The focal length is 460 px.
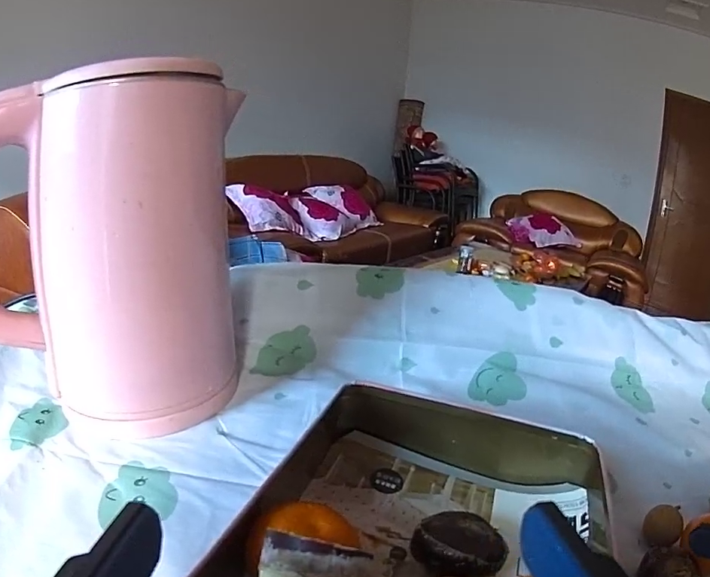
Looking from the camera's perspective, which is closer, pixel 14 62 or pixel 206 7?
pixel 14 62

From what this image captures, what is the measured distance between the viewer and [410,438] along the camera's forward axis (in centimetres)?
25.9

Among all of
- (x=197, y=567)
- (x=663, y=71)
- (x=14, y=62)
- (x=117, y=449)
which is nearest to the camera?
(x=197, y=567)

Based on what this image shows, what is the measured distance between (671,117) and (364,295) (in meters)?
4.36

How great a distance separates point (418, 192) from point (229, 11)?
2.26 m

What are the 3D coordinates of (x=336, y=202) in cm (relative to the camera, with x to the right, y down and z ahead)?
(-11.6, -57.4, 301.9)

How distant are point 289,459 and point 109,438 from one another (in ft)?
0.48

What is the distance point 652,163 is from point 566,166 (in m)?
0.83

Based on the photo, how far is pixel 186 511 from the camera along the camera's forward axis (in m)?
0.20

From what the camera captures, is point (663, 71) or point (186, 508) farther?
point (663, 71)

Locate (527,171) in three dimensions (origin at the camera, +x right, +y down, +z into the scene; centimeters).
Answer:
(161.0, -115.8, 406.6)

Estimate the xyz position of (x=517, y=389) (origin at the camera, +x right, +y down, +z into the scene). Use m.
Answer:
(0.133, 0.078, 0.352)

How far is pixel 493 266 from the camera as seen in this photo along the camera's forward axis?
2093 millimetres

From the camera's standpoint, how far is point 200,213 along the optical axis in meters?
0.26

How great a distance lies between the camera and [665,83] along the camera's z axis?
3.21 m

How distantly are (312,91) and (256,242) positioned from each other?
91.54 inches

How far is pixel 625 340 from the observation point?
40.2 cm

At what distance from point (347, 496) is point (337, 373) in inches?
5.49

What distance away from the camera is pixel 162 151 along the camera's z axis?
0.765ft

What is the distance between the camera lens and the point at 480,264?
83.34 inches

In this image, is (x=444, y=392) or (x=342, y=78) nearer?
(x=444, y=392)

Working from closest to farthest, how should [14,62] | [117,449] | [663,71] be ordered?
[117,449], [14,62], [663,71]

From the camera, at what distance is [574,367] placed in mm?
385
